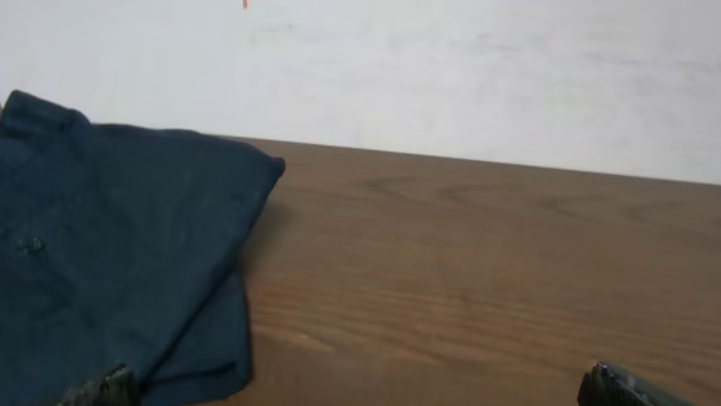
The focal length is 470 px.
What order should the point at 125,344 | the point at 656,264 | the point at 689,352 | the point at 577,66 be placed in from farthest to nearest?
the point at 577,66 > the point at 656,264 > the point at 689,352 > the point at 125,344

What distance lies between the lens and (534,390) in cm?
30.0

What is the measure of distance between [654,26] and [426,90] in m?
0.259

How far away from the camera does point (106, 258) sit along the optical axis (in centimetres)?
33.3

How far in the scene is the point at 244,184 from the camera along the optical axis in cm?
36.3

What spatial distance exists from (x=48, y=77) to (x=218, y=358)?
1.825 feet

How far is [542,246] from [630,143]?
24.3 centimetres

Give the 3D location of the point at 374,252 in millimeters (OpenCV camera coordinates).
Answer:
(13, 45, 426)

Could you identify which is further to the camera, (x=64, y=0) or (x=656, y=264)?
(x=64, y=0)

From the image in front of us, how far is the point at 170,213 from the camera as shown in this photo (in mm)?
356

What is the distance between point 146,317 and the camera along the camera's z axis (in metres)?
0.278

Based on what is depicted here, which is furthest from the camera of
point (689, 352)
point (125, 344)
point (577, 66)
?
point (577, 66)

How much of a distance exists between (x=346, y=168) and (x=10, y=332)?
0.383 m

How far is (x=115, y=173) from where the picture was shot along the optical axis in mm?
375

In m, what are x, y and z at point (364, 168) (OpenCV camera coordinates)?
(0.004, -0.042, 0.575)

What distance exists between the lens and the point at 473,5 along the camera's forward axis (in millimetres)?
537

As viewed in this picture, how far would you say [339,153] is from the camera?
0.611m

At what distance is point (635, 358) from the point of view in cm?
32.9

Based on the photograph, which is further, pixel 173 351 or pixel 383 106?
pixel 383 106

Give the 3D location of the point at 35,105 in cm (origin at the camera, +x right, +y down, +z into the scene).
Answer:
(-27.4, -8.2, 40.0)

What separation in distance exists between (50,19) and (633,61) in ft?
2.338

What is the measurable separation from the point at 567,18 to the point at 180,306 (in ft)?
1.637

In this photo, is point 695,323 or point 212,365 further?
point 695,323
